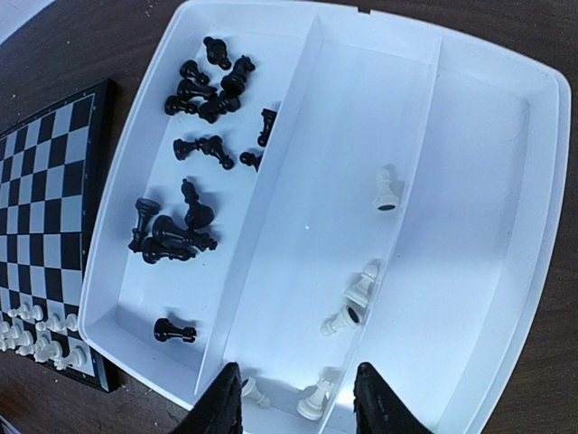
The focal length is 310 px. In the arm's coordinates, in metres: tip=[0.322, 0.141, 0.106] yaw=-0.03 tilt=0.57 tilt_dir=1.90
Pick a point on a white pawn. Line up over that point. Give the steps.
White pawn: at (310, 407)
Spot straight below the gripper: (330, 321)
Offset right in the picture ≈ -0.012 m
Offset up in the picture ≈ -0.057 m
Picture right, in the arm's axes = (cos(yaw), sin(yaw)) = (cos(-0.03), sin(-0.03)) = (1.000, -0.030)
Picture up, in the arm's axes = (-sin(yaw), cos(yaw)) = (0.030, 1.000)
Move = offset right * picture right + offset up * picture up = -0.012 * (1.000, -0.030) + (-0.057) * (0.030, 1.000) = (-0.014, -0.057) m
Target = tip + move = (0.322, 0.141) + (-0.014, -0.057) = (0.308, 0.084) m
Length of the move = sqrt((-0.014)^2 + (-0.057)^2) = 0.059 m
Lined up already (within 0.02 m)? 0.059 >= 0.02, so no
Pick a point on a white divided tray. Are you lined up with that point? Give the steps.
White divided tray: at (374, 90)
Spot straight below the gripper: (330, 321)
Offset right in the picture ≈ 0.035 m
Offset up in the picture ≈ 0.147 m
Picture right, in the arm's axes = (cos(yaw), sin(yaw)) = (cos(-0.03), sin(-0.03)) = (1.000, -0.030)
Picture up, in the arm's axes = (-sin(yaw), cos(yaw)) = (0.030, 1.000)
Move = offset right * picture right + offset up * picture up = 0.035 * (1.000, -0.030) + 0.147 * (0.030, 1.000) = (0.039, 0.146) m
Target = tip + move = (0.322, 0.141) + (0.039, 0.146) = (0.361, 0.287) m
Length of the move = sqrt(0.039^2 + 0.146^2) = 0.151 m
Lined up (within 0.02 m)? 0.151 >= 0.02, so no
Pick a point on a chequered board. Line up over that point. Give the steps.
Chequered board: at (52, 169)
Spot straight below the gripper: (330, 321)
Offset right in the picture ≈ -0.258 m
Offset up in the picture ≈ 0.119 m
Picture right, in the arm's axes = (cos(yaw), sin(yaw)) = (cos(-0.03), sin(-0.03)) = (1.000, -0.030)
Picture up, in the arm's axes = (-sin(yaw), cos(yaw)) = (0.030, 1.000)
Move = offset right * picture right + offset up * picture up = -0.258 * (1.000, -0.030) + 0.119 * (0.030, 1.000) = (-0.254, 0.127) m
Target = tip + move = (0.322, 0.141) + (-0.254, 0.127) = (0.068, 0.268) m
Length of the move = sqrt((-0.254)^2 + 0.127^2) = 0.284 m
Lined up already (within 0.02 m)? 0.284 >= 0.02, so no
